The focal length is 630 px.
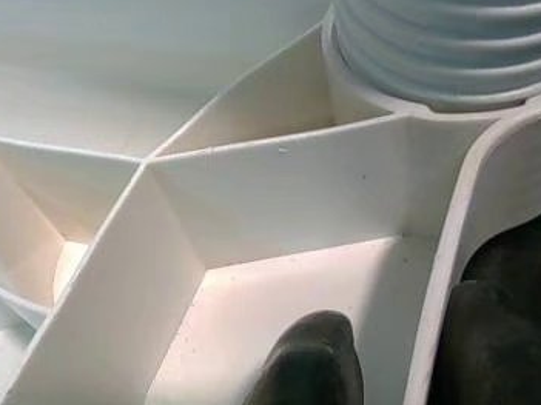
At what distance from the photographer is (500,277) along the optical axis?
112 millimetres

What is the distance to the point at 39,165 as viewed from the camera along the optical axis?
0.414 feet

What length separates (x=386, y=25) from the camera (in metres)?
0.093

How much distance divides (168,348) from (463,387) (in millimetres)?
72

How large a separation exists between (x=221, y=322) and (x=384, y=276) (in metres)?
0.035

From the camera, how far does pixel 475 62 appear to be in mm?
90

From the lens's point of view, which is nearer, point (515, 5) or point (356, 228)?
point (515, 5)

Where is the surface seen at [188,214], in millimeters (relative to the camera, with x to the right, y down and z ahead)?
(-16, 3, 126)

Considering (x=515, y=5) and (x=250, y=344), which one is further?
(x=250, y=344)

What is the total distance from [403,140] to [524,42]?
0.085 feet

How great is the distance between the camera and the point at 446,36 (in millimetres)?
88

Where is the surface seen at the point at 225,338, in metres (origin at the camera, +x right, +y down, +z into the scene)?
(-0.009, 0.028, 0.126)

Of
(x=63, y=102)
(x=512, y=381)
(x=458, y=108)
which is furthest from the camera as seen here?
(x=63, y=102)

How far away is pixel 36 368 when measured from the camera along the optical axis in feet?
0.319

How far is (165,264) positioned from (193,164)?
0.023m

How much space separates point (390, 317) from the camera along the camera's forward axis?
0.117 meters

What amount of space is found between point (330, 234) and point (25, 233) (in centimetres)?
6.2

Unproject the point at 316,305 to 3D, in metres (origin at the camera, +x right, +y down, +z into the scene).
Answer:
(0.010, 0.021, 0.124)

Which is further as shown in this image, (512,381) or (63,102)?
(63,102)

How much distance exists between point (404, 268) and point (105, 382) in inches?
2.37

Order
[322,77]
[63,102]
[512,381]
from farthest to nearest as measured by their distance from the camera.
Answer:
[63,102], [322,77], [512,381]

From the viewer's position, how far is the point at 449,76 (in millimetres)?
93

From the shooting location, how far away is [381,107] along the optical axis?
0.109 m
